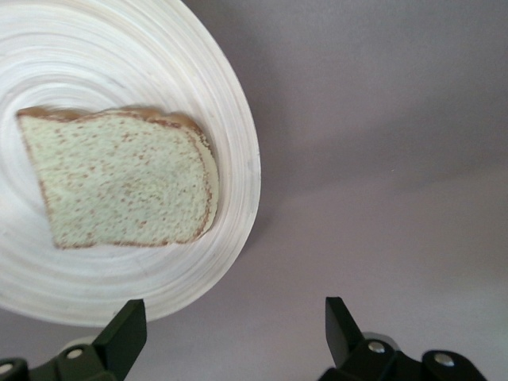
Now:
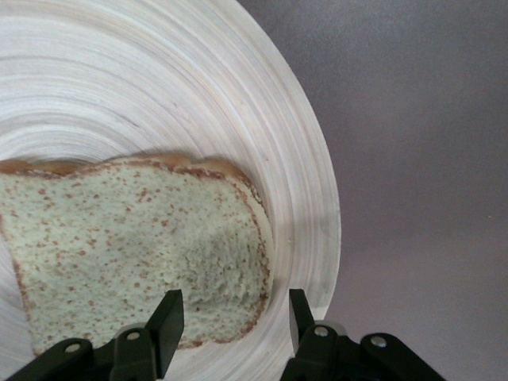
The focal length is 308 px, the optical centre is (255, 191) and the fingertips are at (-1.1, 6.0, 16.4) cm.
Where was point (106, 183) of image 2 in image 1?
[101, 127]
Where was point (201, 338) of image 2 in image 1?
[166, 239]
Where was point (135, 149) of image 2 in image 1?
[121, 104]
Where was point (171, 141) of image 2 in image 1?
[147, 99]
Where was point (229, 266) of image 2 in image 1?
[184, 189]
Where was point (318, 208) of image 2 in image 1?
[246, 152]
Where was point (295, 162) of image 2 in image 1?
[230, 119]
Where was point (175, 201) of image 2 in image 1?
[147, 142]
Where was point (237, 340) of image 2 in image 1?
[191, 242]
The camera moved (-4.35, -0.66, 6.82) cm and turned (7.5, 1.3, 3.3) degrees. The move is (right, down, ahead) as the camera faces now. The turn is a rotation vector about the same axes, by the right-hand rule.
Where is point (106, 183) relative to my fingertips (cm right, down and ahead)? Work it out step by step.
Same point in image 1: (101, 127)
Lens distortion: small, but there's too little parallax to triangulate reliably
Depth ≈ 15.4 cm
Right of the camera = (x − centre x) × depth ÷ focal length = (106 − 255) × 15.4 ÷ 308 = -7.4 cm
Down from the camera = (y − centre y) × depth ÷ focal length = (183 − 191) × 15.4 ÷ 308 = -0.4 cm
From the fingertips = (right, down, depth) − fingertips = (-7.4, -0.4, 15.4) − (-1.1, 6.0, 16.4) = (-6.3, -6.4, -1.0) cm
Between the fingers? no
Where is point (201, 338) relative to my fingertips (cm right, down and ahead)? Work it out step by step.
Same point in image 1: (166, 239)
Lens distortion: small
Corrected for the turn = (166, 239) rotated by (-7.5, -1.3, -3.3) degrees = (160, 287)
Parallax in y = 287 − 338 = -51 px
Pixels from centre = 287 − 191 = 96 px
Depth = (focal length × move down − pixels from centre × move ahead) ÷ parallax = (308 × (-0.66) − 96 × 6.82) ÷ (-51) = (-203.28 − 654.72) ÷ (-51) = -858 ÷ (-51) = 16.8 cm
Right of the camera = (x − centre x) × depth ÷ focal length = (201 − 255) × 16.8 ÷ 308 = -2.9 cm
Down from the camera = (y − centre y) × depth ÷ focal length = (338 − 191) × 16.8 ÷ 308 = 8.0 cm
From the fingertips = (right, down, depth) − fingertips = (-2.9, 8.0, 16.8) − (-1.1, 6.0, 16.4) = (-1.8, 2.0, 0.4) cm
Between the fingers? no
